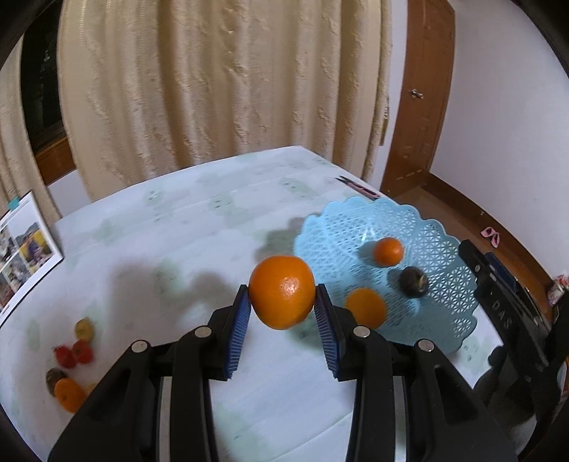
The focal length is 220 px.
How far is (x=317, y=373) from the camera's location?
0.542 feet

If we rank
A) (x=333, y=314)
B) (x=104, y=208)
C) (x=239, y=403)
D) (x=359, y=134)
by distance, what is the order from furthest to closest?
(x=359, y=134), (x=104, y=208), (x=239, y=403), (x=333, y=314)

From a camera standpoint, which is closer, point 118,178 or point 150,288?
point 150,288

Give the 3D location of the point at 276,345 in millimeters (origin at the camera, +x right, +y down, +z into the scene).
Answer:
(-6, 103, 186)

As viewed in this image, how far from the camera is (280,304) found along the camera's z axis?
0.339 feet

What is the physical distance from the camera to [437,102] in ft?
4.268

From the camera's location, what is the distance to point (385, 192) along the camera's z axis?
5.292 ft

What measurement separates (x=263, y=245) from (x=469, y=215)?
2435 millimetres

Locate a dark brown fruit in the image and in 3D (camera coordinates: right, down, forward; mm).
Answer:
(412, 281), at (145, 52, 209)

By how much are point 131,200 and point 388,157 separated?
1.524 meters

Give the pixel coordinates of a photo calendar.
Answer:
(25, 249)

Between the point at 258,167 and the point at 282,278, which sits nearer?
the point at 282,278

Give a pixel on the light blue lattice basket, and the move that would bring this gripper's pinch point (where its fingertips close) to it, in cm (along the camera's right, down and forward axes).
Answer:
(445, 245), offset (21.0, -2.1, 9.5)

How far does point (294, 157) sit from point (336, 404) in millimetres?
478

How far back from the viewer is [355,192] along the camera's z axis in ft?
1.277

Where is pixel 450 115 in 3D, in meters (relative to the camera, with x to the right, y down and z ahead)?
(1.680, -1.189, 1.450)

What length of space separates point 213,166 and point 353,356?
0.435 meters

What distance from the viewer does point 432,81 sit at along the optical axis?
3.633ft

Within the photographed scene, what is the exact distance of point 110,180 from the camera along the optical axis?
500mm

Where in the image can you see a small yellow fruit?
[84, 329]

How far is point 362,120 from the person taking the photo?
2.579ft
